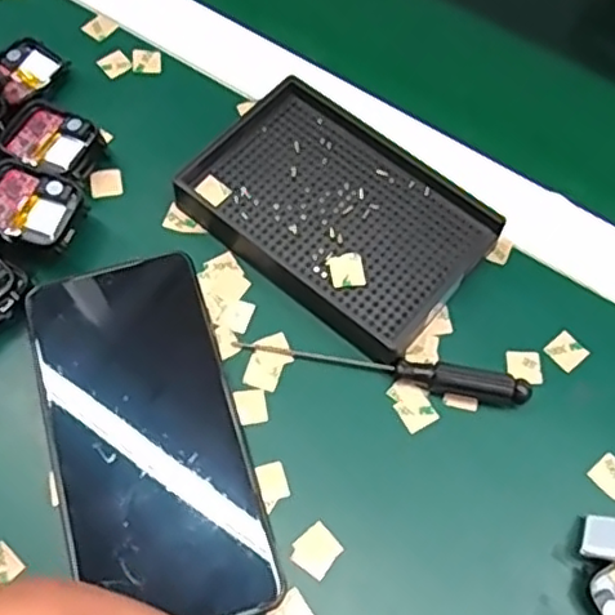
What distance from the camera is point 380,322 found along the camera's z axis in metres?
0.340

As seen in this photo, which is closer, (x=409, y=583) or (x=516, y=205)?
(x=409, y=583)

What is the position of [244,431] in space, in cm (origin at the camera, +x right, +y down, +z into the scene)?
(-2.8, 5.4, 32.5)

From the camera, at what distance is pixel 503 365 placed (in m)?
0.346

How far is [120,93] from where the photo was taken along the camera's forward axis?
1.360 ft

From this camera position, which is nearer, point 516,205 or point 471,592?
point 471,592

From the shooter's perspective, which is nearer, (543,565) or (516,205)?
(543,565)

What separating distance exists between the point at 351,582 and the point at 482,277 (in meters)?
0.158

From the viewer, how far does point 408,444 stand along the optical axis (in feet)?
1.080

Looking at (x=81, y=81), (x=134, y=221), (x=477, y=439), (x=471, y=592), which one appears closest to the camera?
(x=471, y=592)

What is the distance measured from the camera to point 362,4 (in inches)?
45.39

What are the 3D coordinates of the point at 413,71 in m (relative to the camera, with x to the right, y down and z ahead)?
(0.175, -0.390, 1.234)

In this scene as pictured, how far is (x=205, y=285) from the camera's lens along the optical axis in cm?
35.7

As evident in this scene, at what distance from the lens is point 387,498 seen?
319mm

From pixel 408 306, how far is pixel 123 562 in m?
0.164

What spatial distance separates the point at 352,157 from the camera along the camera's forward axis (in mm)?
376

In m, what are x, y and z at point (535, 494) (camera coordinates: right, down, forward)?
(0.097, 0.080, 0.320)

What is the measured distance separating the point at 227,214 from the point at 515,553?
20.0 centimetres

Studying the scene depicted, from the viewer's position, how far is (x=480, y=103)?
1.239 meters

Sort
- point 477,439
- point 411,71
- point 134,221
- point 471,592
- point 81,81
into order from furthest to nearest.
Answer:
point 411,71, point 81,81, point 134,221, point 477,439, point 471,592

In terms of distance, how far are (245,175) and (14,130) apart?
0.119 m

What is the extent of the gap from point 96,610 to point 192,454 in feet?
0.370
